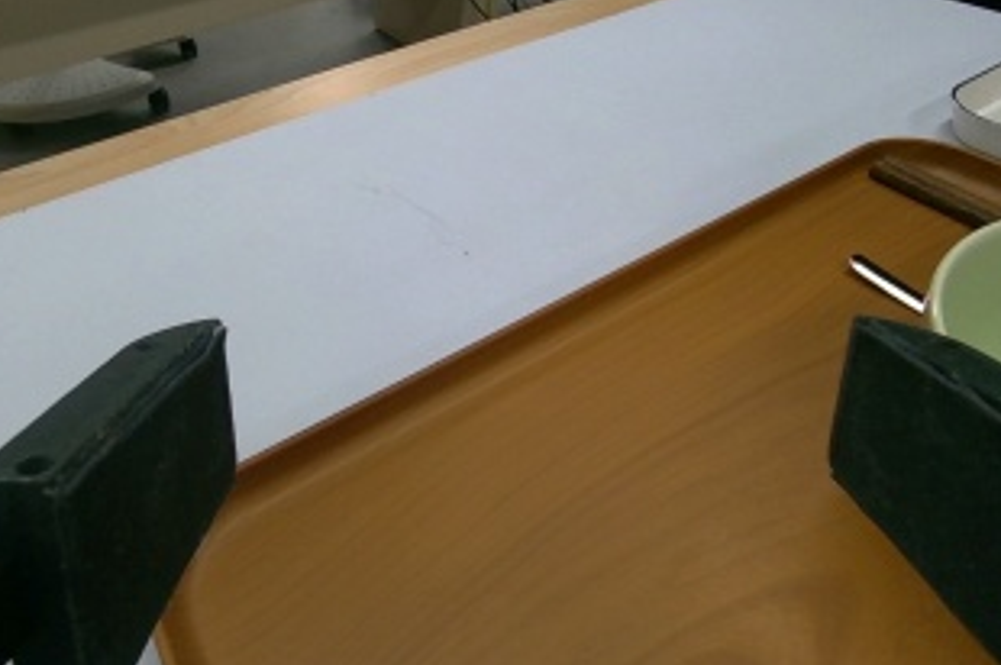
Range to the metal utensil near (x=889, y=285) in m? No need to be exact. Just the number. 0.27
